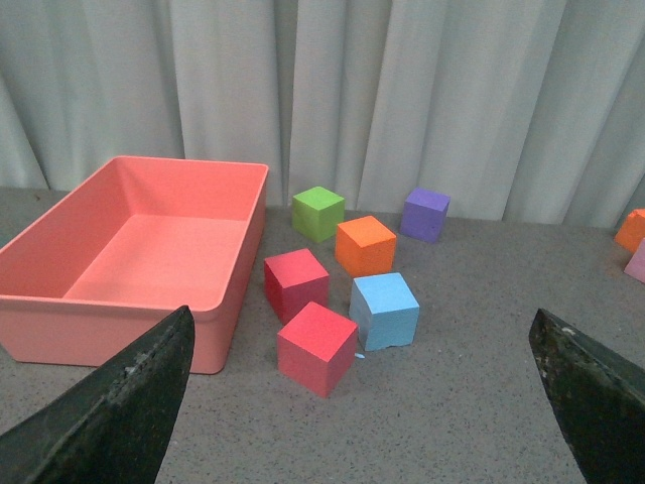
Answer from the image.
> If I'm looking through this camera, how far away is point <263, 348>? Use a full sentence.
Relative to the camera, point <263, 348> sits at a depth of 45.0 cm.
